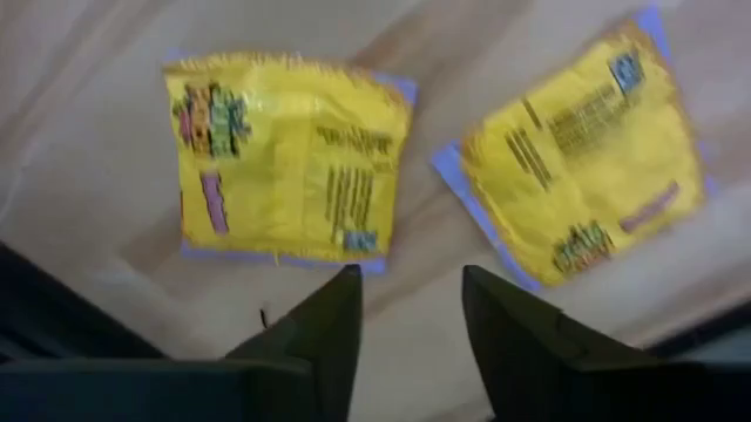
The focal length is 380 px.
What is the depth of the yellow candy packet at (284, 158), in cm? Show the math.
Physical size ≈ 7.4 cm
Edge pixels: (177, 149), (396, 169)
Apparent size = √((396 − 177)² + (169 − 149)²) = 220 px
Depth = focal length × physical size / apparent size = 380 × 7.4 / 220 = 12.8 cm
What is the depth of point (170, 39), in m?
0.116
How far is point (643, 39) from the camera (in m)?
0.119
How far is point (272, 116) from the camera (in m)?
0.121
